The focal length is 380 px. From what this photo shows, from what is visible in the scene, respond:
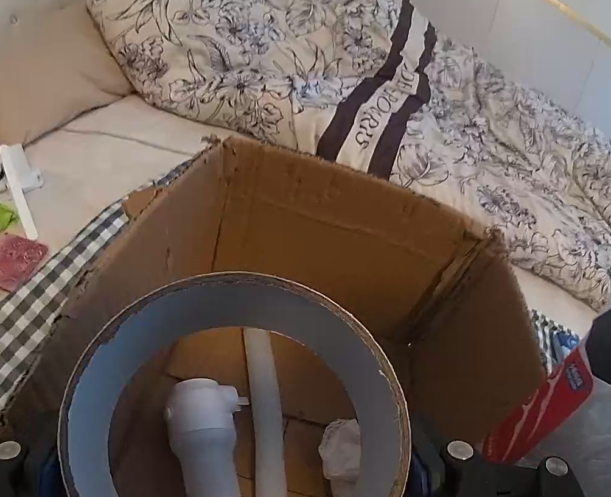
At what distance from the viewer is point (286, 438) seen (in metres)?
0.231

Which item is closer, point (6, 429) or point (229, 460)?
point (6, 429)

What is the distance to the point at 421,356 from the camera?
0.987 ft

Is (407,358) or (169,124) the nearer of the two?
(407,358)

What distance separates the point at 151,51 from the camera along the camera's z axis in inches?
22.16

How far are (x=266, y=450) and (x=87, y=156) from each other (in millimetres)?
436

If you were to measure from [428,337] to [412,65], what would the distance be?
0.641m

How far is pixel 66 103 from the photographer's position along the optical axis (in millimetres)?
494

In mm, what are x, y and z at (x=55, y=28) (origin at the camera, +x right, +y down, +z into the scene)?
(-457, -451, 521)

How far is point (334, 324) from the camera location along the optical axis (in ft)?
0.299

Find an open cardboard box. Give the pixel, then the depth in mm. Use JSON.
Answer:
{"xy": [339, 224], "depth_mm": 266}

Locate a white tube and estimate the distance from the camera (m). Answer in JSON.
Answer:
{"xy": [266, 437], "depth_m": 0.220}

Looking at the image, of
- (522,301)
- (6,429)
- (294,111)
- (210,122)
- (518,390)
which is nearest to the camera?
(6,429)

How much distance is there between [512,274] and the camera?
8.63 inches

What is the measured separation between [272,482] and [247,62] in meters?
0.646

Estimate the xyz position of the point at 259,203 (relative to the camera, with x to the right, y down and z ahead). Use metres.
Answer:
(-0.032, -0.032, 0.264)

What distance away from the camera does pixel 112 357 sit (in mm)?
80

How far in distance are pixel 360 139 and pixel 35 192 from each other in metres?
0.448

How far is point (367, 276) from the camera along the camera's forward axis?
11.32 inches

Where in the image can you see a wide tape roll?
(87, 437)
